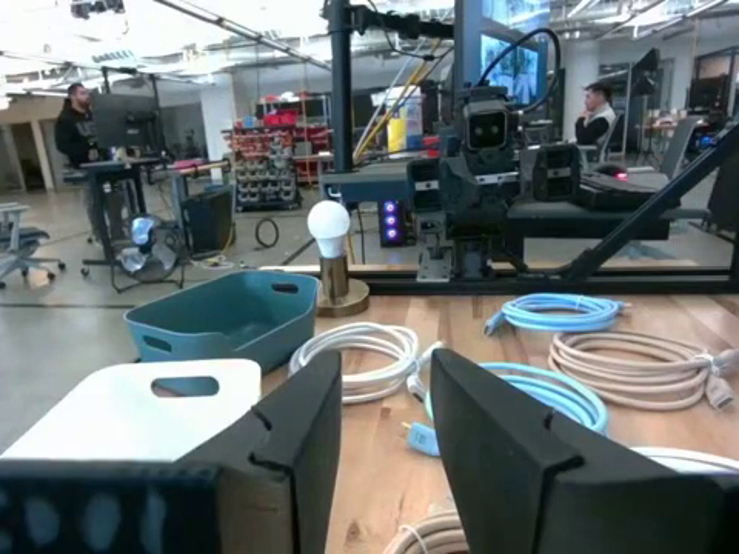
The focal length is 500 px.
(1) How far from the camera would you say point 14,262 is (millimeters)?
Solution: 3346 millimeters
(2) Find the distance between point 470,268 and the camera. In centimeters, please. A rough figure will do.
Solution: 63 centimeters
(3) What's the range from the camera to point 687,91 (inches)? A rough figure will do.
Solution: 142 inches
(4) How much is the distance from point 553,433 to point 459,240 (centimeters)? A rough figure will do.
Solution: 61 centimeters
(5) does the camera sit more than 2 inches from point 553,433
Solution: yep
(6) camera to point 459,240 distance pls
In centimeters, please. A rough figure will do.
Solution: 66 centimeters
